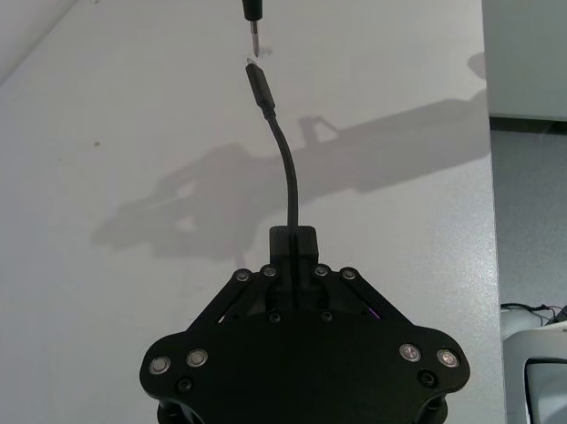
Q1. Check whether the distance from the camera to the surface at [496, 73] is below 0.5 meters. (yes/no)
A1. no

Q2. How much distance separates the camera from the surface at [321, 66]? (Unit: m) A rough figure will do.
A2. about 0.34 meters

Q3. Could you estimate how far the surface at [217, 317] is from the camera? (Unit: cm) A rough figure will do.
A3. about 13 centimeters

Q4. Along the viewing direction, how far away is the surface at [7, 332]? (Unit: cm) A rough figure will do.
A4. about 28 centimeters

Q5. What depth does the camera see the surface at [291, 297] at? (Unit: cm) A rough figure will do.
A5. about 15 centimeters

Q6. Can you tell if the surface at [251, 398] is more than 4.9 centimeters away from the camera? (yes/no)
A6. yes

